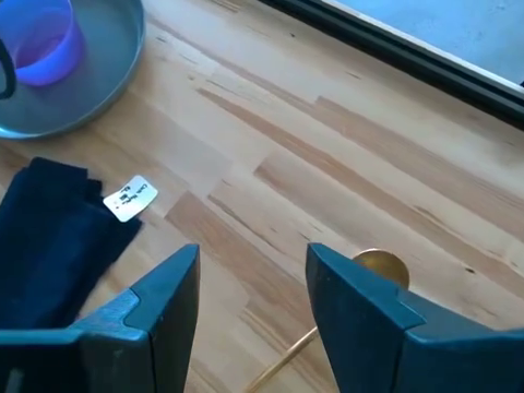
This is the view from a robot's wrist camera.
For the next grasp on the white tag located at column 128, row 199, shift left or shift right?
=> left
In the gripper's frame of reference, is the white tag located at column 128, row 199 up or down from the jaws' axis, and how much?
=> down 7.8 cm
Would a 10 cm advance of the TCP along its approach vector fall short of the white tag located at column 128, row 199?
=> yes
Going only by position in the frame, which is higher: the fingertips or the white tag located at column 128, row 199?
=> the white tag located at column 128, row 199
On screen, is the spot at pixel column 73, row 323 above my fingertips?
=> no
